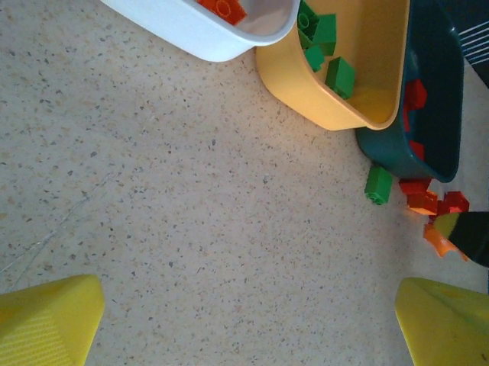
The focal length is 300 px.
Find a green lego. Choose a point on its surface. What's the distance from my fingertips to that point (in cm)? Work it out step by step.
Where the fingertips would meet: pixel (248, 291), depth ≈ 9.3 cm
Green lego: pixel (379, 181), depth ≈ 37.6 cm
Ahead = object depth - fingertip depth = 37.6 - 9.3 = 28.3 cm
Right of the fingertips ≈ 17.0 cm
Down from the fingertips ≈ -3.6 cm
Straight-line distance = sqrt(ahead^2 + right^2 + down^2) = sqrt(28.3^2 + 17.0^2 + (-3.6)^2) = 33.2 cm
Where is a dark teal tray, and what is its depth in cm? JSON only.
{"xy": [433, 60], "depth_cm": 45.8}
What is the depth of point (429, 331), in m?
0.078
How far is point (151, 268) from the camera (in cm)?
21.6
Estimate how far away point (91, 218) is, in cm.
19.5
